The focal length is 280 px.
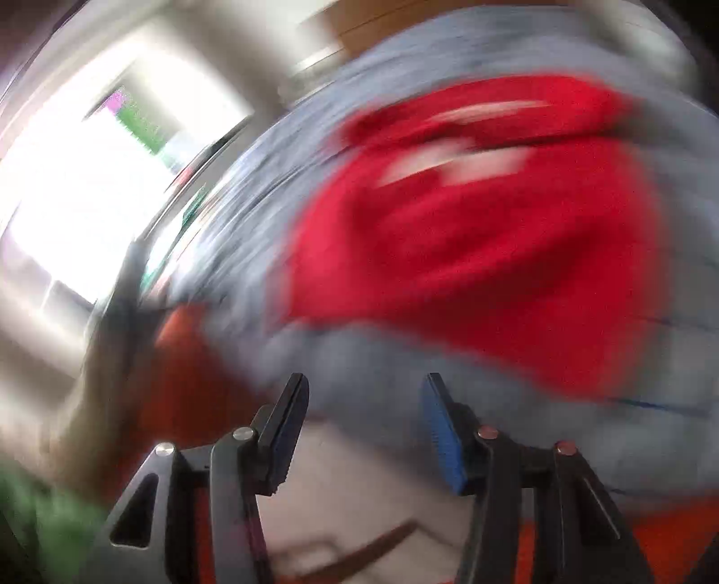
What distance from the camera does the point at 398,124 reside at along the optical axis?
1.099ft

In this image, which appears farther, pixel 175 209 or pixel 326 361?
pixel 175 209

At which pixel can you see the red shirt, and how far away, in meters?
(485, 251), 0.171 meters

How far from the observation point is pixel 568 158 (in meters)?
0.165

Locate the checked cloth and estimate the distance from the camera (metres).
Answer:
(404, 359), 0.191 metres

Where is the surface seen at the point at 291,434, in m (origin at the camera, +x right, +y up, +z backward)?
(-0.026, -0.045, -0.091)

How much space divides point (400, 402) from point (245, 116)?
8.948 ft

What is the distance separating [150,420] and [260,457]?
0.232 meters

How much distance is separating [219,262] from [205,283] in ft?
0.152

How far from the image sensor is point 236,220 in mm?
485

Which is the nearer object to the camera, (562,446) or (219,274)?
(562,446)

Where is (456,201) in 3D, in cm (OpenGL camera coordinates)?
(7.6, 8.8, -20.5)

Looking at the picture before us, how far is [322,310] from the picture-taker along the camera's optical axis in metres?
0.251

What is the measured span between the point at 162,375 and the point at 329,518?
61.6 cm

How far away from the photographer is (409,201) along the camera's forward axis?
236 mm

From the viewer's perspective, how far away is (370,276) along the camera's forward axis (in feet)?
0.734

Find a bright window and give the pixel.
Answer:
[90,189]

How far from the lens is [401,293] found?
0.659ft

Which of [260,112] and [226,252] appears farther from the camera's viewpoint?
[260,112]

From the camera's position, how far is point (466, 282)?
0.172 metres
